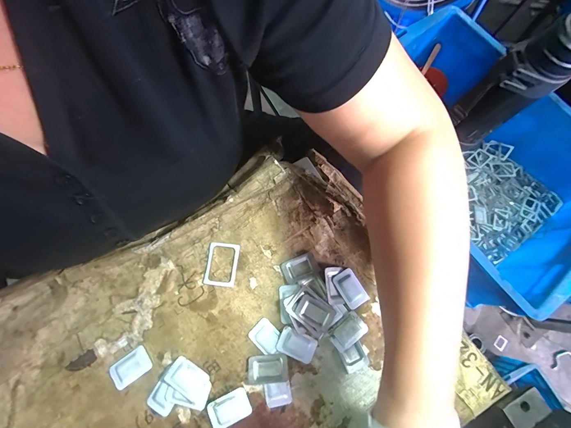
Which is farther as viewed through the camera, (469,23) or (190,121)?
(469,23)

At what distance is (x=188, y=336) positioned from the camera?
30.4cm

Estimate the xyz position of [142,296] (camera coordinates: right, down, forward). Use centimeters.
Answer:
(-16.0, 9.3, 31.4)

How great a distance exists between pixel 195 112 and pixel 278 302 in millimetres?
211

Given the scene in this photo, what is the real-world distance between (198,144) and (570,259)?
23.08 inches

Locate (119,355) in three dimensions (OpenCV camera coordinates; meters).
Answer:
(-0.177, 0.152, 0.301)

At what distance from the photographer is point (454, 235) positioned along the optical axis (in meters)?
0.209

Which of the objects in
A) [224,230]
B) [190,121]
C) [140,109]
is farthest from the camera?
[224,230]

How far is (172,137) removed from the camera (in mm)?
216

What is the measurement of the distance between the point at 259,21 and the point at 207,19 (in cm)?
3.0

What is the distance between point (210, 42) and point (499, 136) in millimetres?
702

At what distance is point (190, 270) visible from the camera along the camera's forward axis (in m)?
0.323

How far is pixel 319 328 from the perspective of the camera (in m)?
0.299

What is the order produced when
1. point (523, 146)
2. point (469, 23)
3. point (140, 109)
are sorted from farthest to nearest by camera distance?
point (523, 146)
point (469, 23)
point (140, 109)

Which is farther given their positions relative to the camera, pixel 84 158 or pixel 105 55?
pixel 84 158

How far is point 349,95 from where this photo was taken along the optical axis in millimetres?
194

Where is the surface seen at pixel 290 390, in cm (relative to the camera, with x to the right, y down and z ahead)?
(0.5, 18.2, 28.8)

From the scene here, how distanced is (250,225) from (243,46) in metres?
0.201

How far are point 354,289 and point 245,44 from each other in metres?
0.255

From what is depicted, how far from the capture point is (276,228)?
1.104 feet

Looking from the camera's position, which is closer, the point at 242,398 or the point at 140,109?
the point at 140,109

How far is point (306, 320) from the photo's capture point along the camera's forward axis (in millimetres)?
300

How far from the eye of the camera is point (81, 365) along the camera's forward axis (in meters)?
0.294
